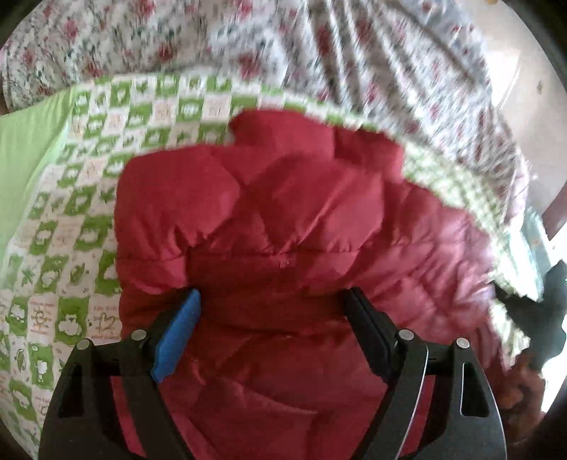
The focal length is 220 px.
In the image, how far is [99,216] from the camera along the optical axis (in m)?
0.178

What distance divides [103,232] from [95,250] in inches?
0.84

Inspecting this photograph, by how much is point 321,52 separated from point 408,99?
0.207m

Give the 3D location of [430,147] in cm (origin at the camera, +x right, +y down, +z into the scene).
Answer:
(39.6, -21.1, 41.4)

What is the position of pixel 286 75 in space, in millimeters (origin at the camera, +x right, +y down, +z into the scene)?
(21, -247, 282)

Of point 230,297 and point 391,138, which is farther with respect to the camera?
point 391,138

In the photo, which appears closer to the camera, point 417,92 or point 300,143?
point 300,143

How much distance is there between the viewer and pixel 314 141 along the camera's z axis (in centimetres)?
24.5

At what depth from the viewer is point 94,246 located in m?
0.160

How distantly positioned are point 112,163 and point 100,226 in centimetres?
9.5

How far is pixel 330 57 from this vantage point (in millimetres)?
260

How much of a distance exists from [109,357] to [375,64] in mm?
477

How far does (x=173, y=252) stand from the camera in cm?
11.2

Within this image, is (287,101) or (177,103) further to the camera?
(287,101)

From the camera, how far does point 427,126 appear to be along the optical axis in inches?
14.80

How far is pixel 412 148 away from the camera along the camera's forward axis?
384 mm

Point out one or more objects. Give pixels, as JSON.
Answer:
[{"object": "red quilted jacket", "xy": [284, 219]}, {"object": "green-and-white checked sheet", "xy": [71, 248]}]

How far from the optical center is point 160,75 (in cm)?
23.5
